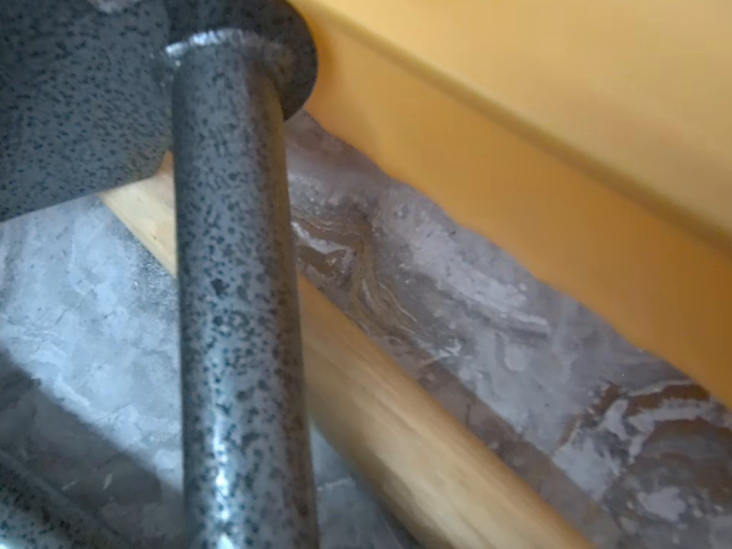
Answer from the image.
> What is the distance between the camera and the wooden handle at x=477, y=493? In m, please.
0.104 meters.
> Say the depth of the spot at pixel x=147, y=152. In m, please.
0.122 meters.
> Does the spot at pixel x=258, y=476 lie beyond 0.03 meters of the camera? Yes or no?
Yes.
> How far is the spot at pixel x=414, y=488 from where the picture was taken? In m, please.
0.105 meters.
> i need the depth for the spot at pixel x=438, y=275
In m, please.
0.140 meters.
> Give me the range from the camera to the spot at pixel x=655, y=520. In m, please.
0.118 meters.
> From the camera, how far is the spot at pixel x=508, y=342? In m, please.
0.133 meters.
> What distance separates the spot at pixel x=468, y=544 from the camera? In m, please.
0.102 meters.
